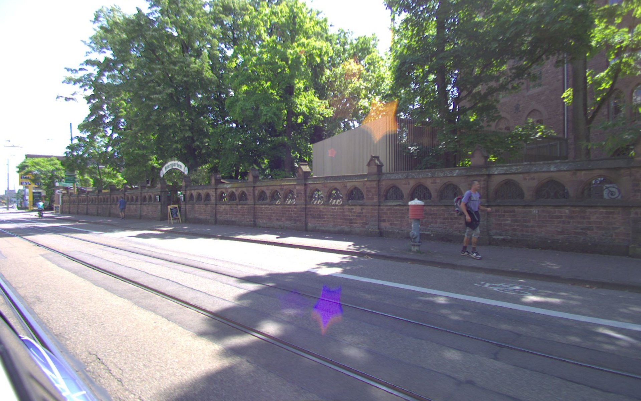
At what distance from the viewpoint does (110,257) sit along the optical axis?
9046mm

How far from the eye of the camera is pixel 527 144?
38.6 ft

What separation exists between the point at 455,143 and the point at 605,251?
537 centimetres

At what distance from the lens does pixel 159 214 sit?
23.3m

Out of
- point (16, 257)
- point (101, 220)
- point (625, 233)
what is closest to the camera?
point (625, 233)

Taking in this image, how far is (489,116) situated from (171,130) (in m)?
21.4

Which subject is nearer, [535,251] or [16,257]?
[535,251]

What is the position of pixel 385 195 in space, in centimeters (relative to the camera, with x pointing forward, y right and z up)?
(1173, 246, 12)

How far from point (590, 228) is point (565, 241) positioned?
1.92ft

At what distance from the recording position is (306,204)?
1394 cm

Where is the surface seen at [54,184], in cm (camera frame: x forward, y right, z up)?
(5654, -4424, 250)

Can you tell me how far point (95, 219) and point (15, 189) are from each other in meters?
64.8

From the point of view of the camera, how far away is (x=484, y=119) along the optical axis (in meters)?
11.5

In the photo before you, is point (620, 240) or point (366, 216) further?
point (366, 216)

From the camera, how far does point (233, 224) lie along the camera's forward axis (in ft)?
57.5

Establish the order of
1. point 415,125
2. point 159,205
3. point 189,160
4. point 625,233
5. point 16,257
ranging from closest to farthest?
point 625,233 < point 16,257 < point 415,125 < point 159,205 < point 189,160

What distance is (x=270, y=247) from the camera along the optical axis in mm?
11153

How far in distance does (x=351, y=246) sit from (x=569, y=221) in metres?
5.64

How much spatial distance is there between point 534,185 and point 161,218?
72.8 feet

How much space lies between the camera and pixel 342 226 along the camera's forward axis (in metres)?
12.8

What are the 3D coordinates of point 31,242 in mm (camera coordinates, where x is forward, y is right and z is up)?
(12831, -10954, -1614)

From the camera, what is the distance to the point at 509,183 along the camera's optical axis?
9.18 m

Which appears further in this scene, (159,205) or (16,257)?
(159,205)
